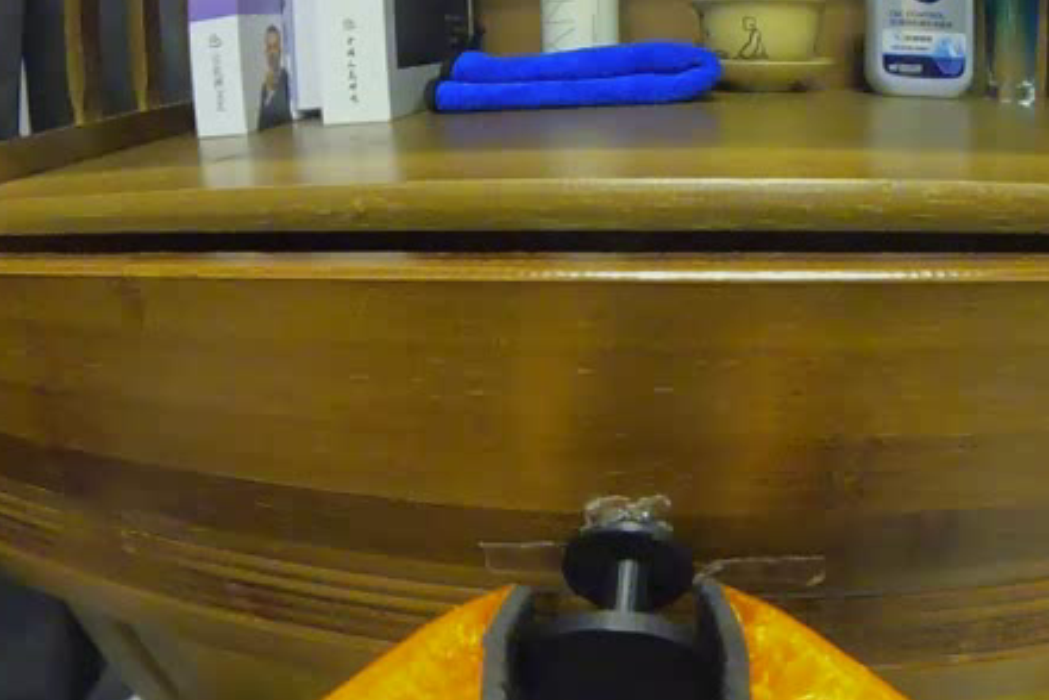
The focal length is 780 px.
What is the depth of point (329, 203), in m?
0.177
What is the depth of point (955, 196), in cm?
17.8
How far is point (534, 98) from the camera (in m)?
0.344
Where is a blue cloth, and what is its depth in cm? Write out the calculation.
Position in the image: (631, 75)
Endpoints: (435, 83), (720, 70)
Apparent size = √((720 - 435)² + (83 - 70)²) = 285 px
Real size ≈ 13.3 cm
Distance = focal length × real size / apparent size = 780 × 13.3 / 285 = 36.4 cm
